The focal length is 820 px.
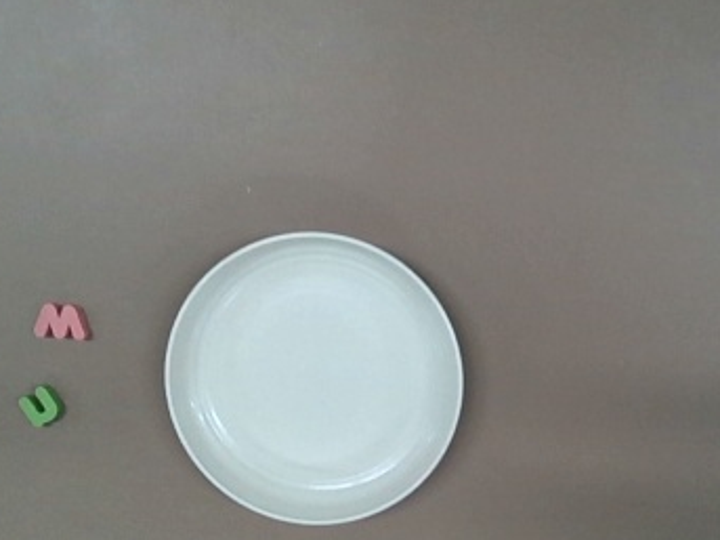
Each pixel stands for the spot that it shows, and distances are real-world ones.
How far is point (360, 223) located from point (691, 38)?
0.25m

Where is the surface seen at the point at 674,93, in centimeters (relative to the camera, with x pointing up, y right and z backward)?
(11.4, 20.5, -52.1)

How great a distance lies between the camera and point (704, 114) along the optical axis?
1.707 feet

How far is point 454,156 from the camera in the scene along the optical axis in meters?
0.54

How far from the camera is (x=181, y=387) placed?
0.56 metres

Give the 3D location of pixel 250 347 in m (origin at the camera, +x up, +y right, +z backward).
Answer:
(-0.054, -0.074, -0.562)

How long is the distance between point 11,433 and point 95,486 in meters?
0.07

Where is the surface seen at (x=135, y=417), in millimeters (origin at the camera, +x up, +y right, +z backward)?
(-105, -158, -581)

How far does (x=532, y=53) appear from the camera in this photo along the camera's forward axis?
0.53m

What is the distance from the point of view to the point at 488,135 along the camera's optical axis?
0.54 meters

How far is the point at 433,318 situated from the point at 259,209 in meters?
0.14

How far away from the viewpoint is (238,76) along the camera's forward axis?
54.8cm

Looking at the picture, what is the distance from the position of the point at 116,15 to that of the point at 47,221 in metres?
0.15

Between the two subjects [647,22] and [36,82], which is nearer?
[647,22]

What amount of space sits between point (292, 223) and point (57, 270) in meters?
0.17

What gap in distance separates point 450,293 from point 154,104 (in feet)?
0.77

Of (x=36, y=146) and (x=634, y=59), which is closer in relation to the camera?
(x=634, y=59)

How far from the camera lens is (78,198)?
1.864ft

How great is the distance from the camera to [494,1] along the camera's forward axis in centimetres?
52.7

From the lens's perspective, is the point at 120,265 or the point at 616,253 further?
the point at 120,265

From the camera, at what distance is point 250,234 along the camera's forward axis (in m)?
0.56
